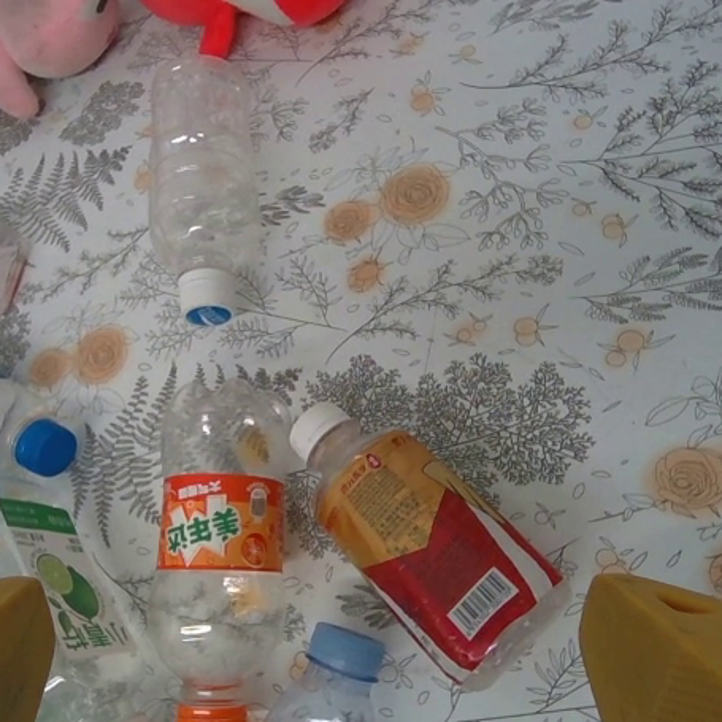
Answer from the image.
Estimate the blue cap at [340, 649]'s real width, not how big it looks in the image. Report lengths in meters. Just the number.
0.017

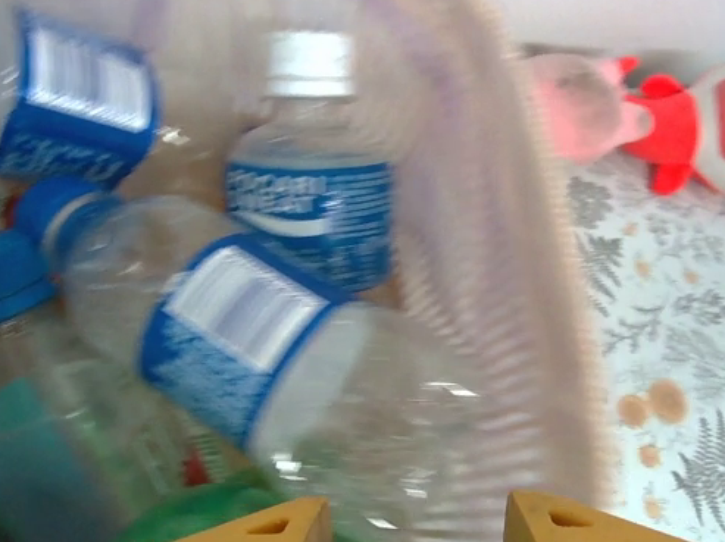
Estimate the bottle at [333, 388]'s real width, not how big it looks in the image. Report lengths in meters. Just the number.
0.048

